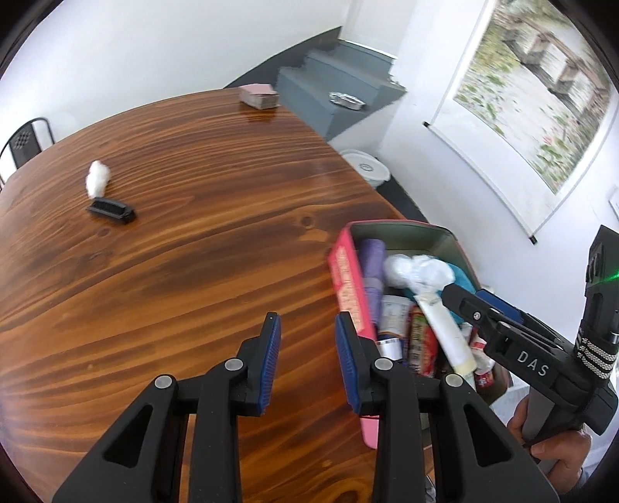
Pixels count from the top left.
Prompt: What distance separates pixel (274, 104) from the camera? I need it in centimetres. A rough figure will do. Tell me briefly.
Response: Looks like 52 centimeters.

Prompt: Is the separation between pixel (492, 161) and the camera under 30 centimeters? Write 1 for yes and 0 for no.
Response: 0

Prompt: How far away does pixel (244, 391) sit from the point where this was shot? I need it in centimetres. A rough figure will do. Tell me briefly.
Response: Roughly 7 centimeters.

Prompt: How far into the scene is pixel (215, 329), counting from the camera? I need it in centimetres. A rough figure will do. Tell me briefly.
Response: Close to 22 centimeters.

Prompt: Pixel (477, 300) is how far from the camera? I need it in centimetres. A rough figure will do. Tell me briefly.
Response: Roughly 13 centimeters.

